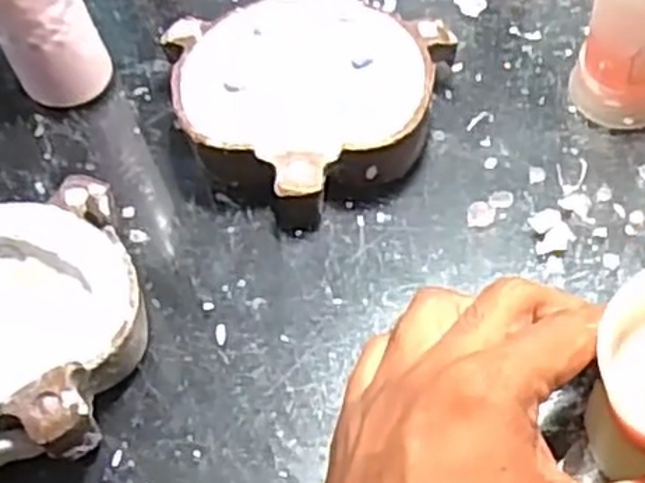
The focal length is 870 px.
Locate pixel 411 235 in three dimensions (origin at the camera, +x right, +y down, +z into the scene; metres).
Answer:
(0.035, -0.002, 0.344)

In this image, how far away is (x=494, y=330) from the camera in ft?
0.869

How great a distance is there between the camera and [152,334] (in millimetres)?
333

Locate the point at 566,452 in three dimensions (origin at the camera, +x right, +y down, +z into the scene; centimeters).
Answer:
(8.4, 7.2, 28.6)

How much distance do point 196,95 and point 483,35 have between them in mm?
135

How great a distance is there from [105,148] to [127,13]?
78 mm

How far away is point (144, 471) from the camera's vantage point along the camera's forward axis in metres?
0.301

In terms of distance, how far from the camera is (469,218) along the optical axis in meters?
0.346

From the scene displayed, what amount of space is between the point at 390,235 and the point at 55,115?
0.513ft

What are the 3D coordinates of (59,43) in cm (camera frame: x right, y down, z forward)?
(-10.0, -7.5, 37.9)

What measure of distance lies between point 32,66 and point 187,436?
17.2cm

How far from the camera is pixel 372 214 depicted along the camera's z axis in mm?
353

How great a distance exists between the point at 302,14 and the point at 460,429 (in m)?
0.210

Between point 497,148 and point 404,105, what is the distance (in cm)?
4.7

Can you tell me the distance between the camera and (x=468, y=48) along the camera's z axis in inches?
15.83

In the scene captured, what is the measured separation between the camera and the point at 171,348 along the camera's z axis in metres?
0.328

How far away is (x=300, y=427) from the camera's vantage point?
30.2 centimetres

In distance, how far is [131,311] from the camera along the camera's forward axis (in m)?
0.311
